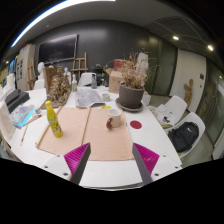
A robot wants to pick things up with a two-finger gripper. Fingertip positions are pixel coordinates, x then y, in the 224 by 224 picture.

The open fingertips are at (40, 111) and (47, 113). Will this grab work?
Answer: No

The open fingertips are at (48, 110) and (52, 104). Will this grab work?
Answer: Yes

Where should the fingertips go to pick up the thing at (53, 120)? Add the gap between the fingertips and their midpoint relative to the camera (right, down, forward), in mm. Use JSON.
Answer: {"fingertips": [[42, 109], [54, 108]], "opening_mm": 72, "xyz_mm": [-314, -15, 345]}

